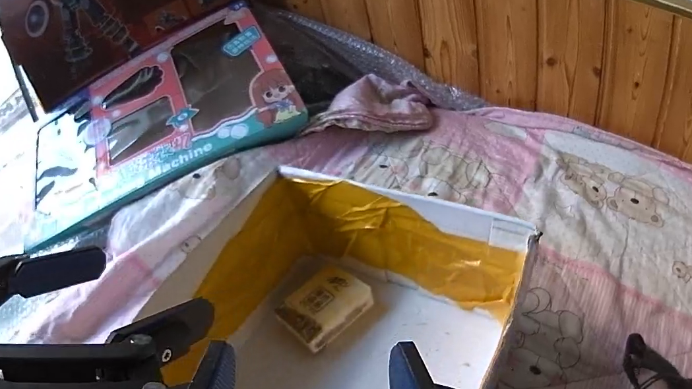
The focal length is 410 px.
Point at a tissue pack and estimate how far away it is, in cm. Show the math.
Pixel: (326, 300)
Endpoints: (291, 334), (356, 277)
Size in the image = √((356 − 291)² + (334 − 277)²) = 86 px
Physical size ≈ 7.8 cm
Distance from the camera = focal length × physical size / size in the image = 410 × 7.8 / 86 = 37.2 cm
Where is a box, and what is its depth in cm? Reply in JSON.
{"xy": [445, 204], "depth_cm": 27.5}
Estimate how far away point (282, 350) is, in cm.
36.3
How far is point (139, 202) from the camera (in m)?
0.528
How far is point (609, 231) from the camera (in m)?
0.353
